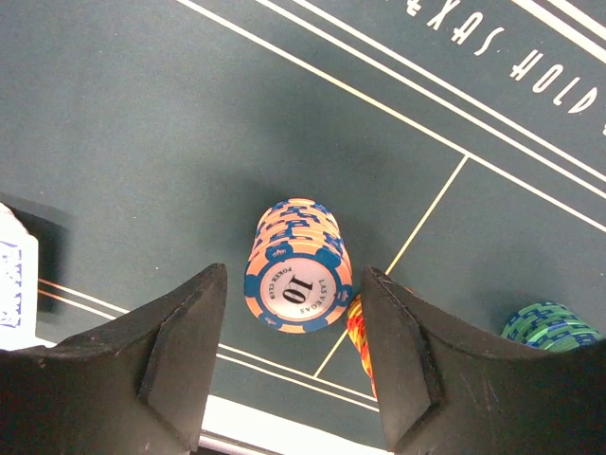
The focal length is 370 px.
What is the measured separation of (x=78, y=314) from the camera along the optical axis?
0.200 metres

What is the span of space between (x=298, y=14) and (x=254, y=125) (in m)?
0.046

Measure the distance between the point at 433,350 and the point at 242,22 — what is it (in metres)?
0.132

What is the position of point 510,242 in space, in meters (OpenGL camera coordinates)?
(0.104, -0.008, -0.184)

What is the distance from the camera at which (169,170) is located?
0.546 ft

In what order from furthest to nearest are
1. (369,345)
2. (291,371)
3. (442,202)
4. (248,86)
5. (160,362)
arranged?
(291,371)
(442,202)
(248,86)
(369,345)
(160,362)

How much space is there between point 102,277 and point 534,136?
216mm

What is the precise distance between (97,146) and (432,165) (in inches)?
5.83

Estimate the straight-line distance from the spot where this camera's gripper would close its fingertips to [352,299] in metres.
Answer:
0.061

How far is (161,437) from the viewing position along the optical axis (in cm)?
8.0

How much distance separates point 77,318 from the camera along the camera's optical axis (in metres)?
0.201

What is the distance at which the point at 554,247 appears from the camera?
7.31 inches

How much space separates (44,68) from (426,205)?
0.566 ft

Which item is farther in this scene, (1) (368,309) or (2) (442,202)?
(2) (442,202)

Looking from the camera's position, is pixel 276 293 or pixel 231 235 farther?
pixel 231 235

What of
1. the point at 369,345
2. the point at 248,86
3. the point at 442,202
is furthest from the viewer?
the point at 442,202

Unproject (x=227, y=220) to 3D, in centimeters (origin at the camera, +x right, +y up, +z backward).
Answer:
(-3.5, 0.3, -17.7)

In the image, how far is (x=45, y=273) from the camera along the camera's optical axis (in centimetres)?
18.9

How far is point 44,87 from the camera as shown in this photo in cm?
15.1

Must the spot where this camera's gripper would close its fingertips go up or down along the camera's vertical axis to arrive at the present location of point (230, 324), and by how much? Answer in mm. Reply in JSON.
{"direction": "down", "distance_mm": 35}

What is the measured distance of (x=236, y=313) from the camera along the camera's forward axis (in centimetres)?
20.1

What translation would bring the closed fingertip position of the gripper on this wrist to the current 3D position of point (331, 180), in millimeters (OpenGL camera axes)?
(17, 39, -20)

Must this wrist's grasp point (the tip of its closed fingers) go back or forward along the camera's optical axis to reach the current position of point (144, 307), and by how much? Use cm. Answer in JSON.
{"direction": "back", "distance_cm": 5.2}

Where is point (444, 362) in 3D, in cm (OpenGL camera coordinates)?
(2.5, -2.4, -6.6)

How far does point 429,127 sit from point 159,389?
141mm

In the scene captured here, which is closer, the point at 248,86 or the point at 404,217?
the point at 248,86

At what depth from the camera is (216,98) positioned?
153 mm
